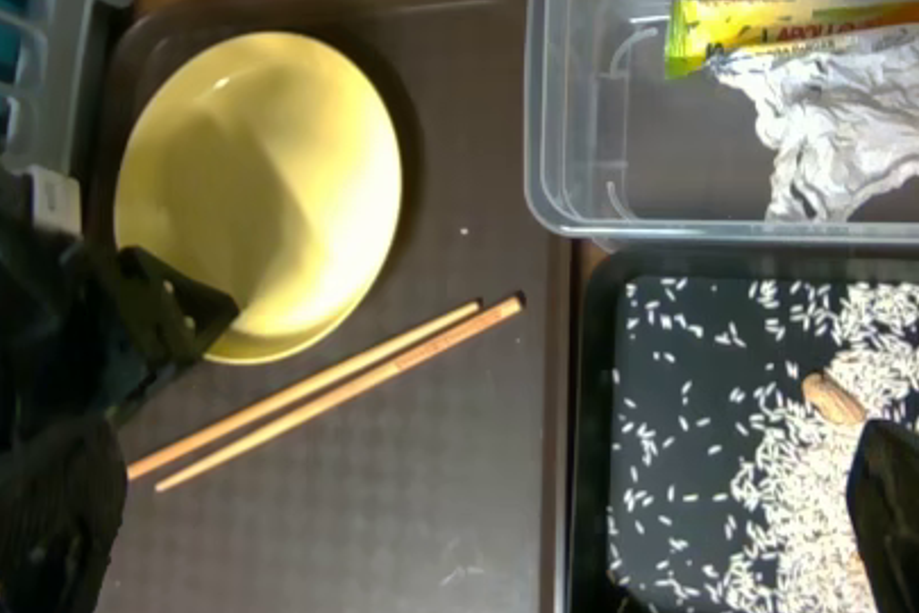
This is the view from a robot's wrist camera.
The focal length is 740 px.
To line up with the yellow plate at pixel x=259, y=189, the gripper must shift left.
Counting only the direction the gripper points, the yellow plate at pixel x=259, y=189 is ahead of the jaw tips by thirty-two centimetres.
